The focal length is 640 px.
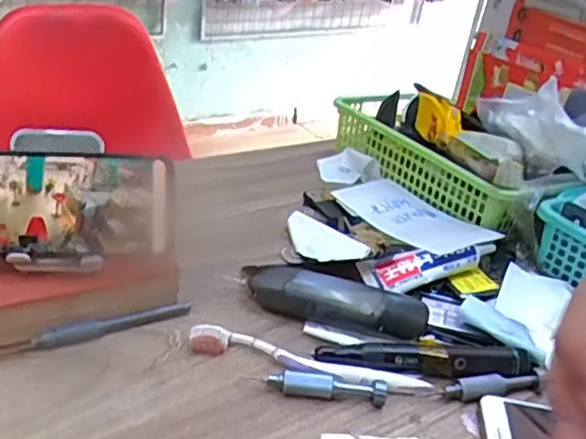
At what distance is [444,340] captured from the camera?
51.7 centimetres

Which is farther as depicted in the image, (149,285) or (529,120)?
(529,120)

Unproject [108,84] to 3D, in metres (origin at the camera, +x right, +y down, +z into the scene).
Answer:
(-0.338, -0.248, 1.174)

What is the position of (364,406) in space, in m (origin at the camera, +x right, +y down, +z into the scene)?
(0.050, 0.130, 0.450)

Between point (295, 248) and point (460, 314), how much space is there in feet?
0.53

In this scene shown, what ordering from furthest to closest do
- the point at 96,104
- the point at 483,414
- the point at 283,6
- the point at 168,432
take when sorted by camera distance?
the point at 283,6
the point at 96,104
the point at 483,414
the point at 168,432

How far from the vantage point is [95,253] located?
0.47 meters

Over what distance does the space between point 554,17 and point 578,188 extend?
0.834ft

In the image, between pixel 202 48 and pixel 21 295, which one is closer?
pixel 21 295

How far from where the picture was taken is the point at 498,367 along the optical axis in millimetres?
480

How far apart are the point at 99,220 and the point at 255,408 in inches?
6.94

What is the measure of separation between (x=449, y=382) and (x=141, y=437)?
0.22 metres

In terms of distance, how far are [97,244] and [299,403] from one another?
0.614 feet

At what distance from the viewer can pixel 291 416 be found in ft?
1.44

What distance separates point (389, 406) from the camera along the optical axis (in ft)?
1.49

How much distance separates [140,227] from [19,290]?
9.6 cm

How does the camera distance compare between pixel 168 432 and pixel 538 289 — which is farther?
pixel 538 289

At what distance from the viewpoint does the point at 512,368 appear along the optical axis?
0.48 meters

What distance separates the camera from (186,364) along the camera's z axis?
46.6cm

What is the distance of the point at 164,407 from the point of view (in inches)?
16.96

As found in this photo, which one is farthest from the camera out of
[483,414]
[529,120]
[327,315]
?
[529,120]

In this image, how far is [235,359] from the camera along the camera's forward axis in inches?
18.73

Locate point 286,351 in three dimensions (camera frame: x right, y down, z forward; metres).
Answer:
(-0.005, 0.098, 0.475)
